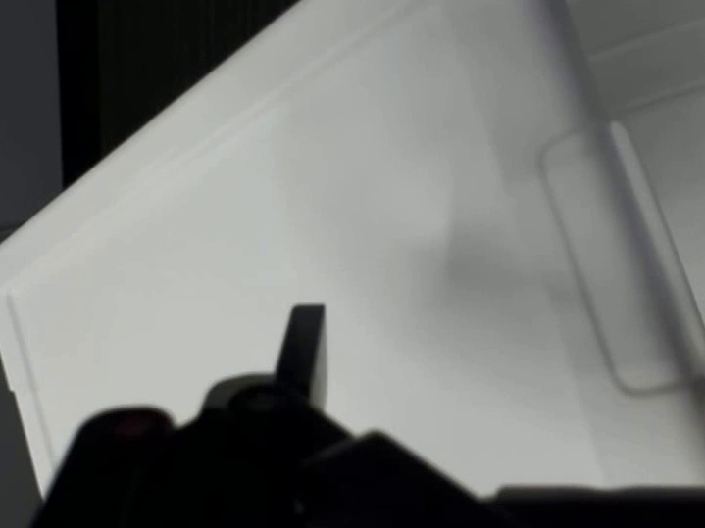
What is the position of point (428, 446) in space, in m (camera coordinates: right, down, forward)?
(0.023, 0.055, 0.217)

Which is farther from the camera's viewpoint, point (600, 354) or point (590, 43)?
point (590, 43)

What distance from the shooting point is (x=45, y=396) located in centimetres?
35.0

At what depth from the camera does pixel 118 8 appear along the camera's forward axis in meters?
1.546

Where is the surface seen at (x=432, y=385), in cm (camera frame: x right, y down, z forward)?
(2.4, 3.6, 21.2)

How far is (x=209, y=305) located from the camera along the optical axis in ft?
0.882

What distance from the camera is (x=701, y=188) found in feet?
0.937

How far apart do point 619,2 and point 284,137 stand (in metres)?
0.160

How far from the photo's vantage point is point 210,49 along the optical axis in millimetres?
1426

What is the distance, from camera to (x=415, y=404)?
218 millimetres

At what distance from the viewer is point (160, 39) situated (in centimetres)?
149.2

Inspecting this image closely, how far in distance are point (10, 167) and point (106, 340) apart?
135.8 cm

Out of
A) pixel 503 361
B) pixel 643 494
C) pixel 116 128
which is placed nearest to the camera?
pixel 643 494

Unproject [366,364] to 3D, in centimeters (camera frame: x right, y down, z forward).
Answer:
(0.4, 3.2, 22.7)

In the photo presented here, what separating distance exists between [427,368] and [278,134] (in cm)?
8.9

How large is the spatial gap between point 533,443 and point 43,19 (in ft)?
5.334

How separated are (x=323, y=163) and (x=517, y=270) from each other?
0.072 metres

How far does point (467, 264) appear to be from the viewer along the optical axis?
0.198m

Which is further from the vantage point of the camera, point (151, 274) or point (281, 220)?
point (151, 274)

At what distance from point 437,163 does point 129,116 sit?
1.498 meters

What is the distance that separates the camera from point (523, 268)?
18.7 centimetres

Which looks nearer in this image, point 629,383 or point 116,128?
point 629,383

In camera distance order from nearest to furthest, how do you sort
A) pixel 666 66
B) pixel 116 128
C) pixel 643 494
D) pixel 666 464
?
pixel 643 494, pixel 666 464, pixel 666 66, pixel 116 128
